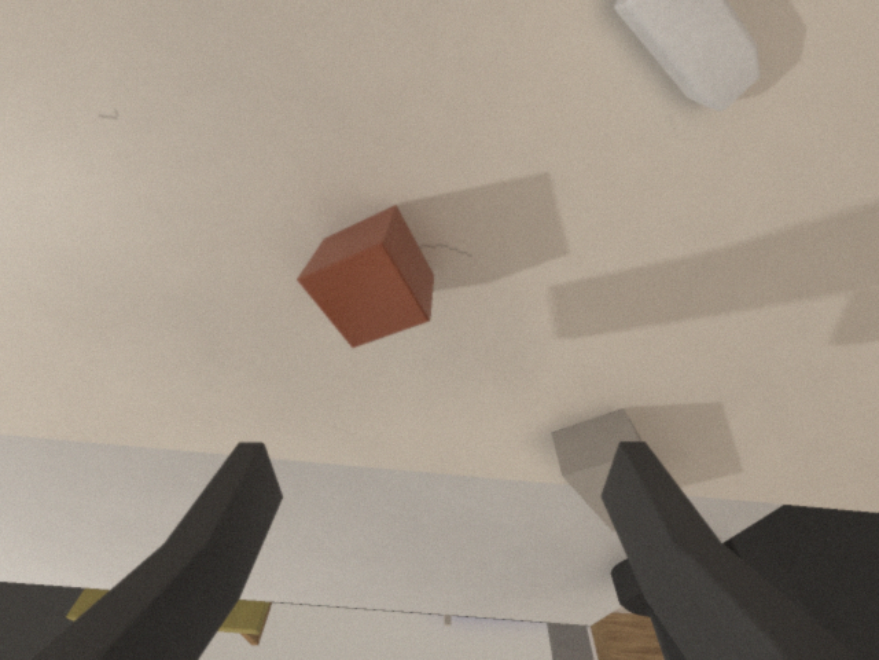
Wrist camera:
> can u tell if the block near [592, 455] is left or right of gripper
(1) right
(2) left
(1)
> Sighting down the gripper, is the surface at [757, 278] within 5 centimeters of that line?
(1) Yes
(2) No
(2)
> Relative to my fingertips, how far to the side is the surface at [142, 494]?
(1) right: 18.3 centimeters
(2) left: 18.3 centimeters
(2)
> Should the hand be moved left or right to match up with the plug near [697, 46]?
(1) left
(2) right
(2)
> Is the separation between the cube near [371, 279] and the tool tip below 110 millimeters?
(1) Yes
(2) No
(1)
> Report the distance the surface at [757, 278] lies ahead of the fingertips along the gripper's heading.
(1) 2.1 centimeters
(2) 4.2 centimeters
(2)
